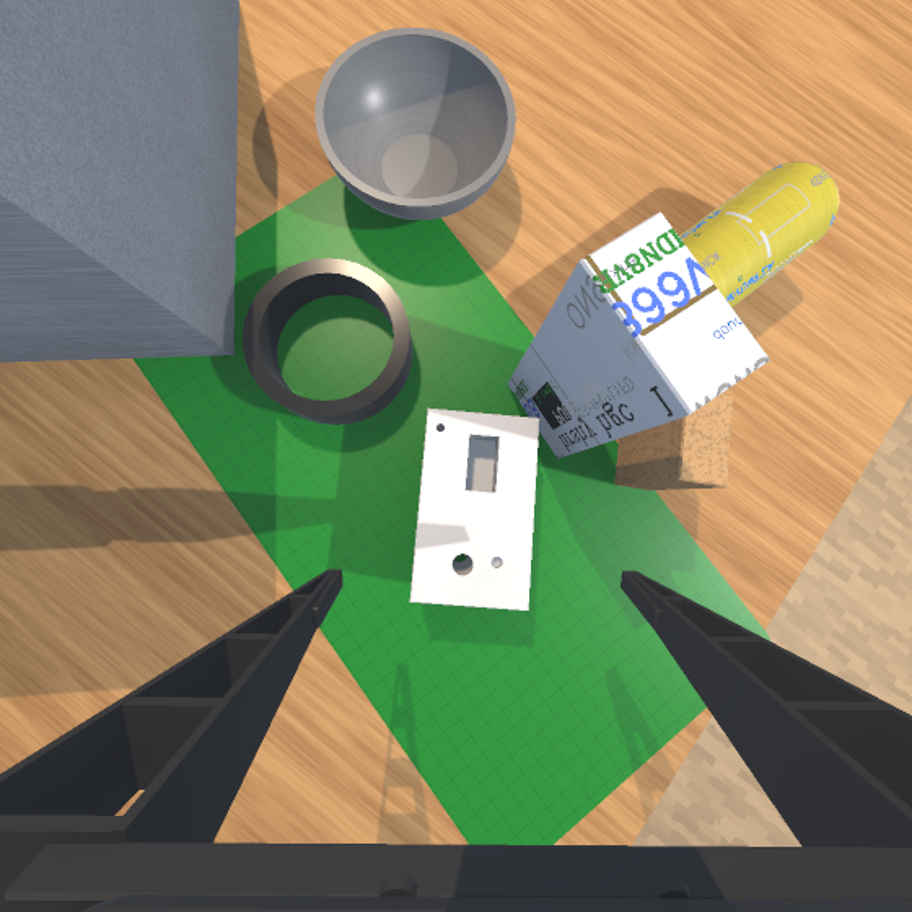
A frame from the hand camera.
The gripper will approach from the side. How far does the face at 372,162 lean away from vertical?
56 deg

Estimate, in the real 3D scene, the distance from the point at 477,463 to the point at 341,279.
13.7 cm

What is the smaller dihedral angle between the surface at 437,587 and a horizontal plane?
0 deg

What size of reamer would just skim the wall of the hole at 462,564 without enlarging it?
1.1 cm

